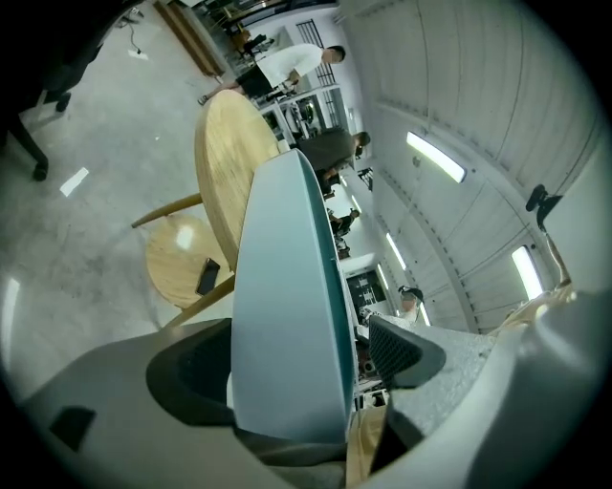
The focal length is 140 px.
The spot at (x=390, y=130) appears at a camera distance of 298 centimeters.
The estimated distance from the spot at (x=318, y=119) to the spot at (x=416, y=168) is 263 centimeters.
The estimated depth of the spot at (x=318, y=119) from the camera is 234 centimeters.
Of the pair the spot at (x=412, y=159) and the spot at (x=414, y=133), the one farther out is the spot at (x=412, y=159).
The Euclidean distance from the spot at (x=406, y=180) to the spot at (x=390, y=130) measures 148 centimeters.
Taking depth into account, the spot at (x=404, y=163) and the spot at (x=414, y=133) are 109 centimeters apart.
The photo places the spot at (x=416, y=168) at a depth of 285 centimeters.
